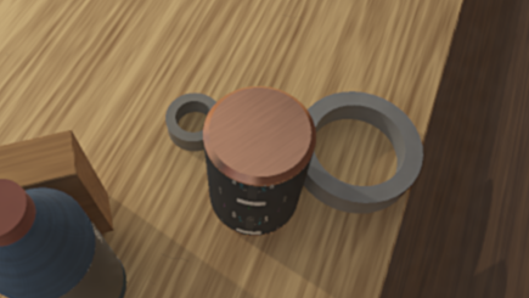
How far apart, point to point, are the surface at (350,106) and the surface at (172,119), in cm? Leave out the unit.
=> 15.5
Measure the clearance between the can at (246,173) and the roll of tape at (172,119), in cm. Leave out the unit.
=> 2.1
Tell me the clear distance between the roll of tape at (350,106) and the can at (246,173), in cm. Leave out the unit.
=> 0.5
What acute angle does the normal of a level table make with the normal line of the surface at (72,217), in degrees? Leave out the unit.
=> 61
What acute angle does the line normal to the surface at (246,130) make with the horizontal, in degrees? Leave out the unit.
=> 90
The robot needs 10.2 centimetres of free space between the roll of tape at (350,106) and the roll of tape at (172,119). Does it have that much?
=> No.
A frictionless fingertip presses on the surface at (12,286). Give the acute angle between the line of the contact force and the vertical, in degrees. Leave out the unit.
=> 61
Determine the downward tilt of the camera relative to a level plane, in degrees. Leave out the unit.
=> 63
